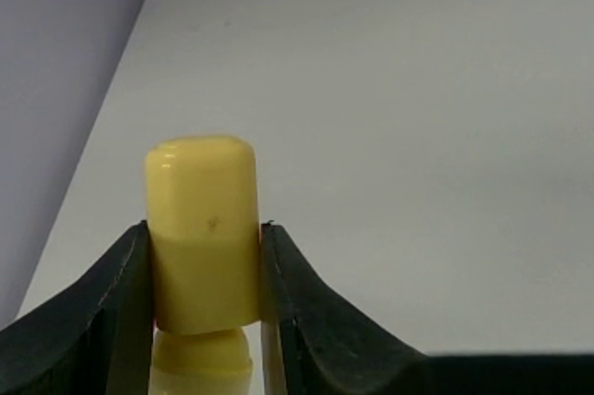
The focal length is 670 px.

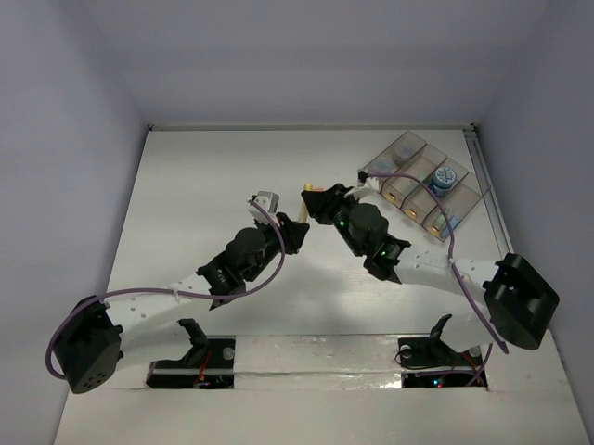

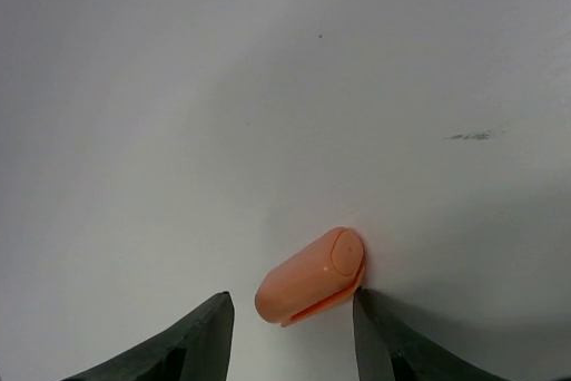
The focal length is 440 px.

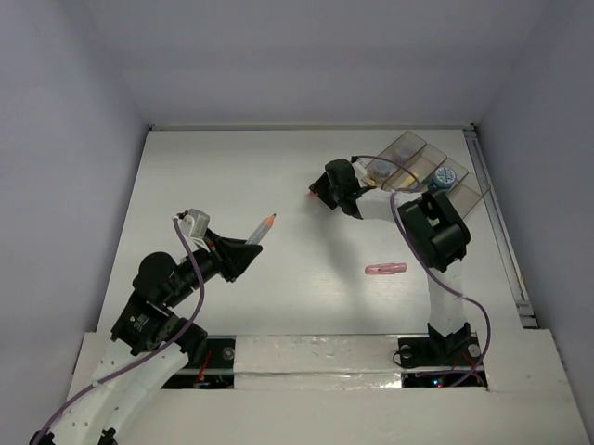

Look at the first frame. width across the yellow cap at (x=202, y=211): 2.3 cm.
